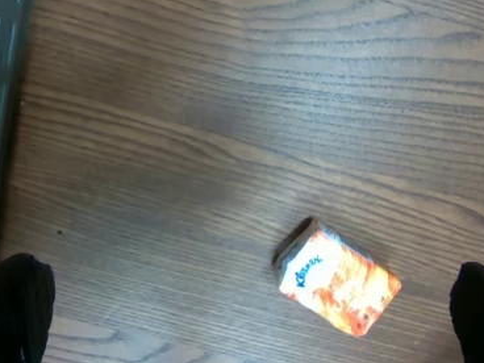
How much left-right adjustment before the fingers are lined up with the orange box located at x=332, y=279? Answer: Right: 0.058 m
How far ahead of your fingertips is the orange box located at x=332, y=279, counting only the way the gripper faces? Answer: About 0.148 m
